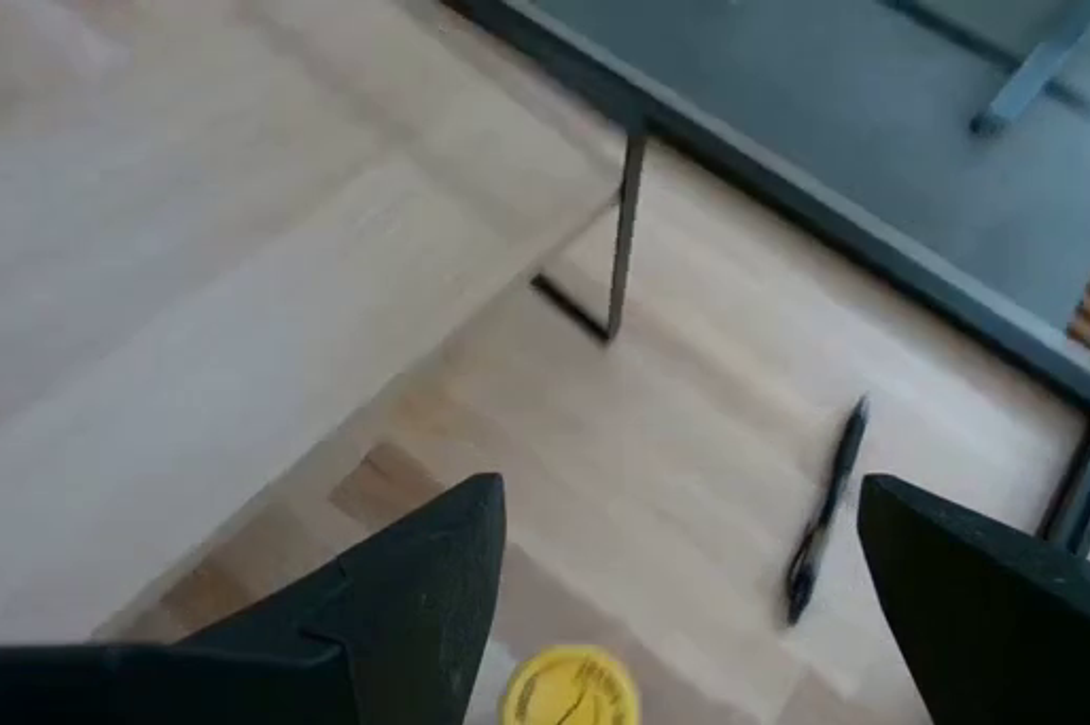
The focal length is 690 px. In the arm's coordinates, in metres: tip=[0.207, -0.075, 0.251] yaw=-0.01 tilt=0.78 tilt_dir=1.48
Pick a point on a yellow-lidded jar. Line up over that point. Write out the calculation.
Yellow-lidded jar: pixel (573, 706)
Spot straight below the gripper: (604, 630)
Gap right in the image ≈ -0.016 m
Gap up in the image ≈ -0.034 m
Image right, in the arm's axes = (cos(yaw), sin(yaw)) = (cos(-0.01), sin(-0.01)) = (1.000, -0.010)
Image up, in the arm's axes = (-sin(yaw), cos(yaw)) = (0.010, 1.000)
Move = gap right × image right + gap up × image up = -0.016 × (1.000, -0.010) + (-0.034) × (0.010, 1.000) = (-0.016, -0.034) m
New position = tip + move = (0.207, -0.075) + (-0.016, -0.034) = (0.191, -0.109) m
Distance to move = √((-0.016)² + (-0.034)²) = 0.038 m
Already lined up (within 0.02 m)? 0.038 ≥ 0.02, so no
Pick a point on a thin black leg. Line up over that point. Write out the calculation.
Thin black leg: pixel (601, 329)
Spot straight below the gripper: (604, 630)
Gap right in the image ≈ -0.004 m
Gap up in the image ≈ 0.173 m
Image right, in the arm's axes = (cos(yaw), sin(yaw)) = (cos(-0.01), sin(-0.01)) = (1.000, -0.010)
Image up, in the arm's axes = (-sin(yaw), cos(yaw)) = (0.010, 1.000)
Move = gap right × image right + gap up × image up = -0.004 × (1.000, -0.010) + 0.173 × (0.010, 1.000) = (-0.002, 0.173) m
New position = tip + move = (0.207, -0.075) + (-0.002, 0.173) = (0.205, 0.098) m
Distance to move = √((-0.002)² + 0.173²) = 0.173 m
Already lined up (within 0.02 m)? 0.173 ≥ 0.02, so no
